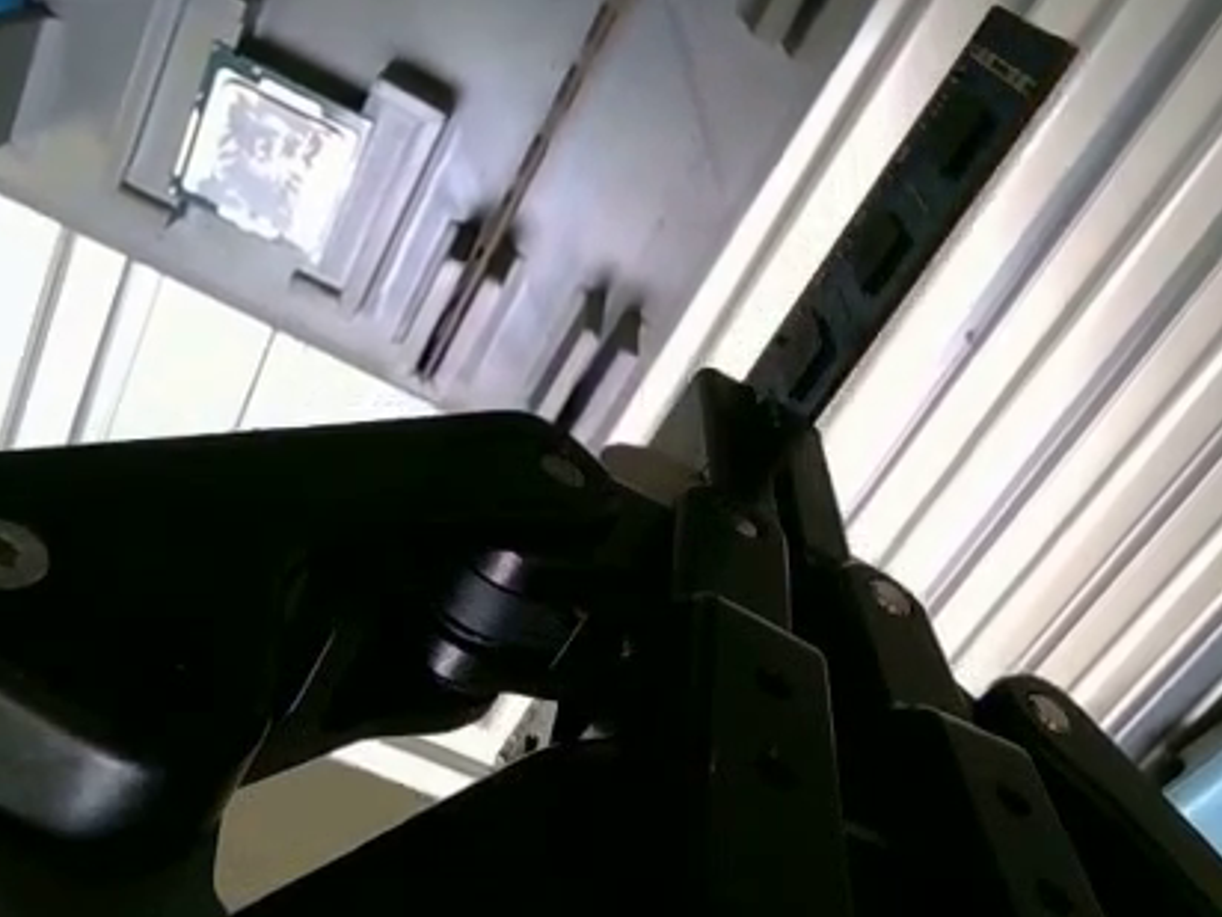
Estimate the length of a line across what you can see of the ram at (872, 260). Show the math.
Real size ≈ 5.3 cm
Edges: (774, 399), (1037, 28)
Size in the image = sqrt((1037 - 774)^2 + (399 - 28)^2) = 455 px
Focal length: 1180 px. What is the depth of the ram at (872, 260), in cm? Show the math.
Depth = focal length * real size / size in the image = 1180 * 5.3 / 455 = 13.7 cm
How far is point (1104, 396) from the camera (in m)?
0.317
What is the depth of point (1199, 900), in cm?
9.5
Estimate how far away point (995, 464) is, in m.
0.327
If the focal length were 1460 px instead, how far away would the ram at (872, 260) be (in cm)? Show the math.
Depth = focal length * real size / size in the image = 1460 * 5.3 / 455 = 17.0 cm
